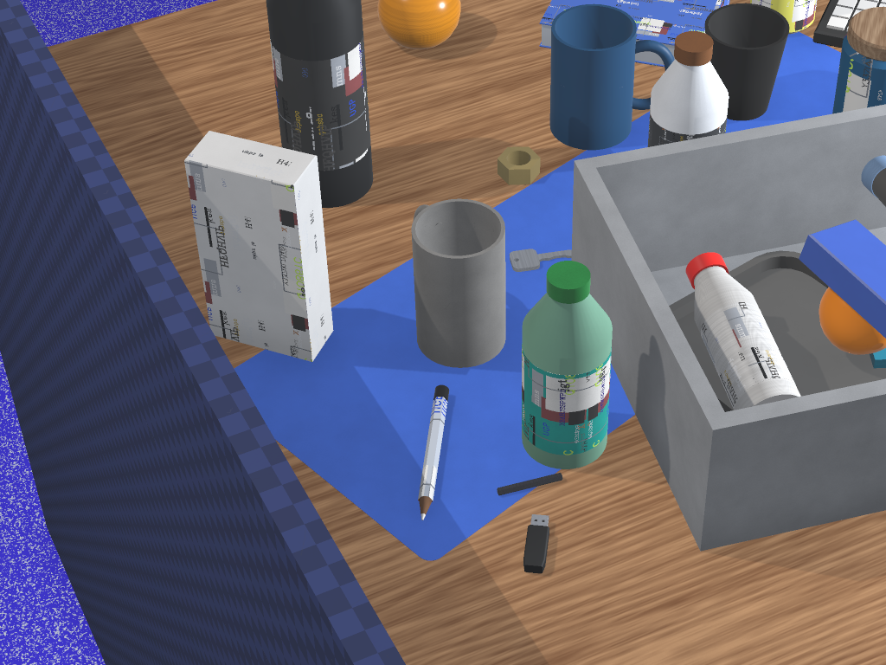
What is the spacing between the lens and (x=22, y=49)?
113.9 cm

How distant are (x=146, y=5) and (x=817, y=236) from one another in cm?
189.1

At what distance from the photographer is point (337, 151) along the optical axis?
1.515 metres

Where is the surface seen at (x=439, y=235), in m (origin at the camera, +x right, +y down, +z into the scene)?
(-0.003, -0.074, 1.394)

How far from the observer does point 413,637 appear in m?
1.212

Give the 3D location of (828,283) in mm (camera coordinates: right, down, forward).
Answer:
(282, -36, 1329)

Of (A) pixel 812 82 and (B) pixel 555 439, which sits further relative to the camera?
(A) pixel 812 82

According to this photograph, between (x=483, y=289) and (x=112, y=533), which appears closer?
(x=483, y=289)

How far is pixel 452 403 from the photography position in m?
1.373

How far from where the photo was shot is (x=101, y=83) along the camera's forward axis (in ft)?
5.573

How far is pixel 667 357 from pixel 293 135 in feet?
1.387

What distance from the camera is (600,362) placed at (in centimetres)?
126.0

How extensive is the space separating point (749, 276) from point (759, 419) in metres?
0.294

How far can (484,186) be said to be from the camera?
5.145 feet

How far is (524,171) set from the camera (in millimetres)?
1559

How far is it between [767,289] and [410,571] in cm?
39.6

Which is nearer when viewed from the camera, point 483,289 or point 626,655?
point 626,655
